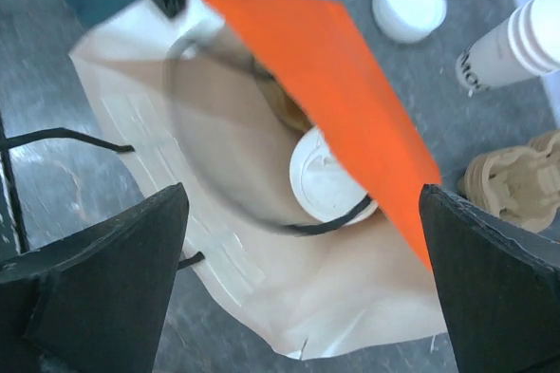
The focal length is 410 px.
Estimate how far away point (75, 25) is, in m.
0.41
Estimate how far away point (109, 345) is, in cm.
9.0
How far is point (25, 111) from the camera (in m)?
0.39
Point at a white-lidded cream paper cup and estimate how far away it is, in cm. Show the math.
Position in the image: (539, 43)
Endpoints: (511, 15), (533, 76)
Apparent span = √((533 - 511)² + (76 - 15)²) = 65 px
Real span ≈ 7.5 cm
Distance from the camera = focal length · real span / apparent span = 410 · 7.5 / 65 = 47.3 cm
